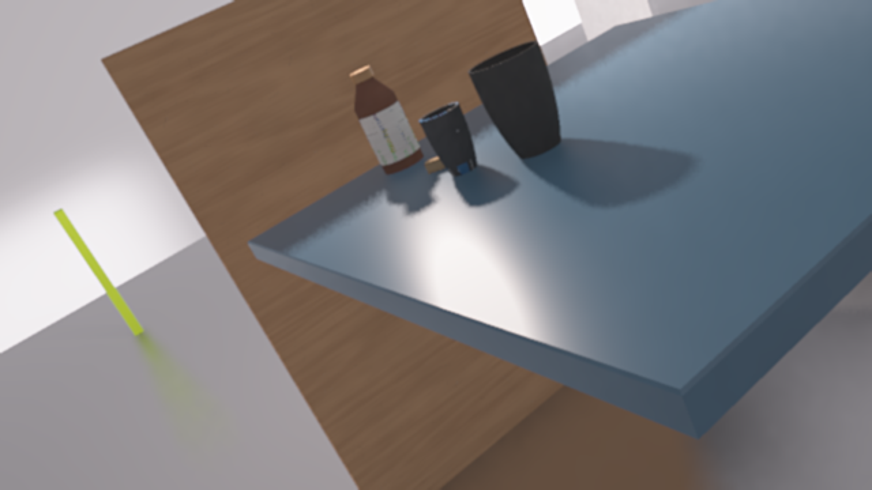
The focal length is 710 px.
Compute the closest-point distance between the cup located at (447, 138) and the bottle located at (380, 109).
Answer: around 130 millimetres
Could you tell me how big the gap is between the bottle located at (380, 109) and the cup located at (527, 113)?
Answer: around 202 millimetres
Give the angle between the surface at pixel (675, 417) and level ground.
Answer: around 90°
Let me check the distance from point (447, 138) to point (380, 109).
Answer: around 181 millimetres
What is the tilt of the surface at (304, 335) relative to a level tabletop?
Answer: around 90°
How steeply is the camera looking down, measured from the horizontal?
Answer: around 19°
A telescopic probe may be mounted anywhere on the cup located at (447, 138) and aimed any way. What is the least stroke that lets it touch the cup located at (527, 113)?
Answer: around 35 millimetres
